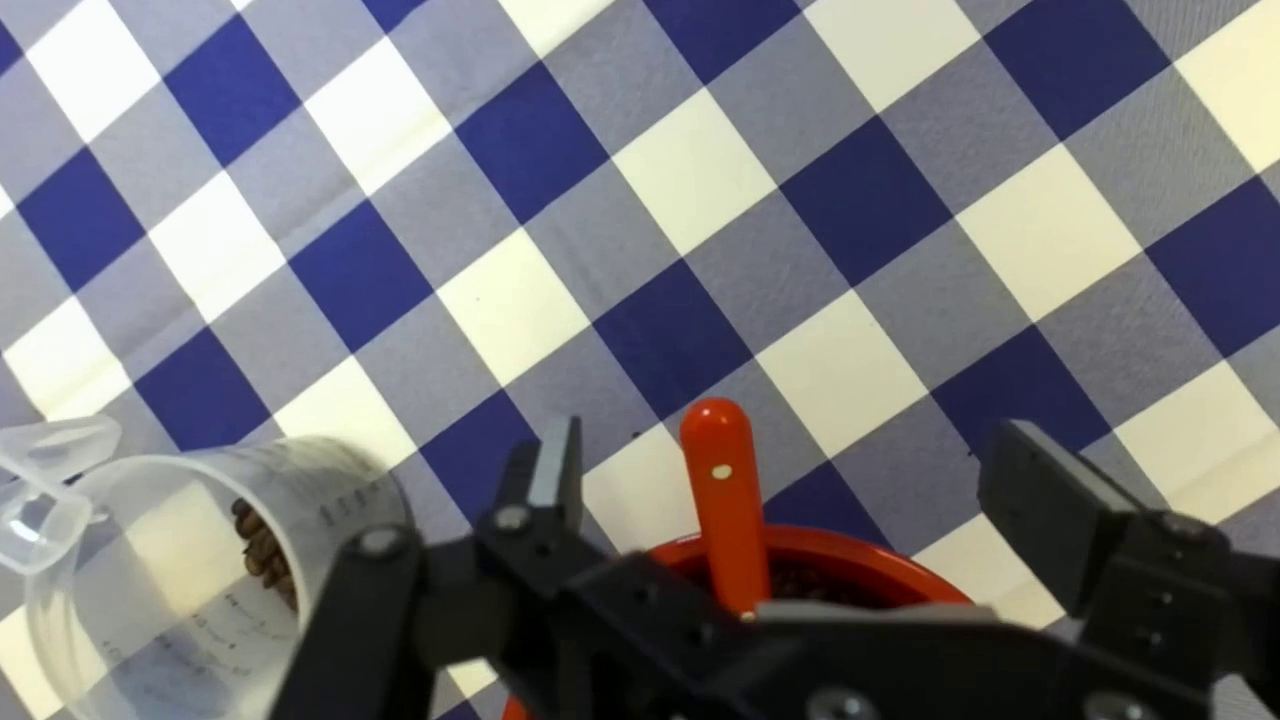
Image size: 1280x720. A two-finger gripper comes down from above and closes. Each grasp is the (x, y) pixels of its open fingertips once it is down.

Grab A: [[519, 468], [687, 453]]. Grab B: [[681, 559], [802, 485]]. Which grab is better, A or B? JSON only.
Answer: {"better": "B", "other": "finger_hits_object"}

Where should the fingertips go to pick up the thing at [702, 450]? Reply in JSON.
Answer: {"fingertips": [[660, 497], [800, 478]]}

